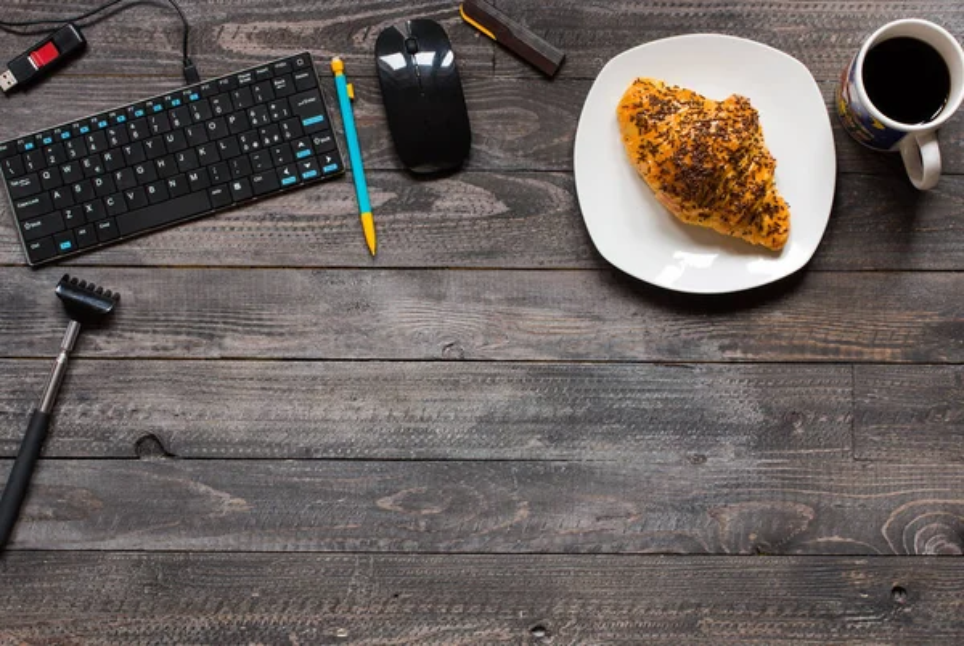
The distance from the black computer mouse near column 423, row 97 to the white ceramic plate near column 649, row 220 is 0.194 m.
The distance from the keyboard key near column 163, row 212 to the yellow pencil near column 354, row 150 is 0.152 m.
The distance from the spot at column 394, row 98 to the croissant near column 704, row 159 is 0.233 m.
The distance from the spot at column 630, row 487 to the spot at column 330, row 418 is 0.237 m.
